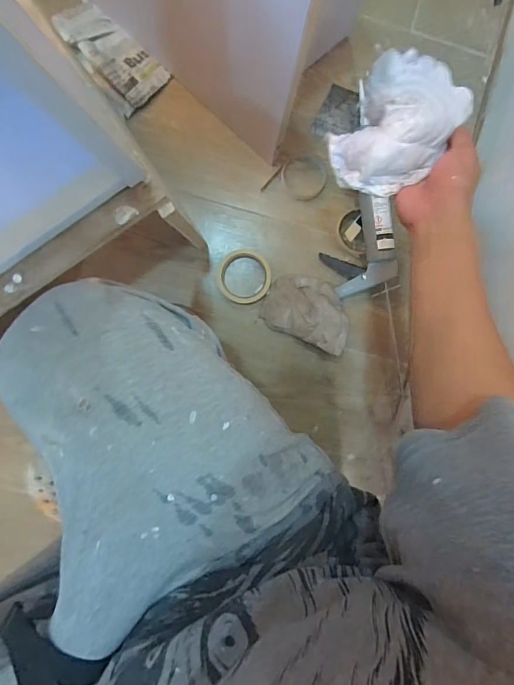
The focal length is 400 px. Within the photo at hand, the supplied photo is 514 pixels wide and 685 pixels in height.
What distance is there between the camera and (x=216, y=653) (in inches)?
11.83

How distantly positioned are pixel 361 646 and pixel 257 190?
0.689 metres

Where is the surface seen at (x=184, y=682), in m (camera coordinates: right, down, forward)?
(-0.049, 0.233, 0.294)

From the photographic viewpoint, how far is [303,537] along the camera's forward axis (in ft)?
1.181

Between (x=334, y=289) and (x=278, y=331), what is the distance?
131 mm

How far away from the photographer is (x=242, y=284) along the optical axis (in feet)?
2.492

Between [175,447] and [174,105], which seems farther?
[174,105]

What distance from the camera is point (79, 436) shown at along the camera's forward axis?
0.969 ft

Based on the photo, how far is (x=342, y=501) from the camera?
39.2 centimetres

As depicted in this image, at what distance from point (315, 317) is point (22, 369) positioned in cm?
52.8

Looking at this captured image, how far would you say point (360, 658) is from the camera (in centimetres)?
20.4

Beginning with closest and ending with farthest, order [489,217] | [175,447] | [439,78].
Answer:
[175,447] < [439,78] < [489,217]

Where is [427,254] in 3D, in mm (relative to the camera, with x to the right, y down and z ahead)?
(175, -90, 394)

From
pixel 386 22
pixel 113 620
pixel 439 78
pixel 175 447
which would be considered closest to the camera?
pixel 175 447

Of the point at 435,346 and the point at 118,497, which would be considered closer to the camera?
the point at 118,497

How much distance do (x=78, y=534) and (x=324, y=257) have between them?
57.3 cm

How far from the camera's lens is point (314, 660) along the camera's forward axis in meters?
0.220

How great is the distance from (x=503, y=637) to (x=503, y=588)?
0.021 m

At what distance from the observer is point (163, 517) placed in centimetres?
32.7

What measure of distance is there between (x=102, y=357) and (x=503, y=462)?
0.907 feet

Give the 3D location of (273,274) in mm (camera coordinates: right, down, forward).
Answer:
(34, -133, 759)

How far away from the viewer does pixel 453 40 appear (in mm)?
710

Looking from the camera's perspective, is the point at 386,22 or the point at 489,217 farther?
the point at 386,22
